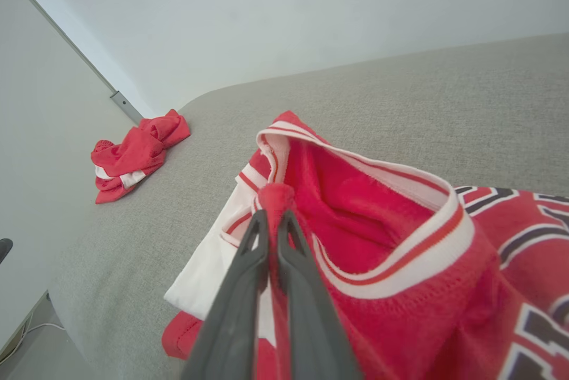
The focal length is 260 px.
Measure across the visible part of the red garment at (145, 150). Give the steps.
Physical span ≈ 15.5 cm
Endpoints: (96, 176), (188, 129)
Apparent span = √((188 − 96)² + (176 − 129)²) = 103 px
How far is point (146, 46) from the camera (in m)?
0.756
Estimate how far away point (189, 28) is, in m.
0.631
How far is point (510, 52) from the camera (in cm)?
22.7
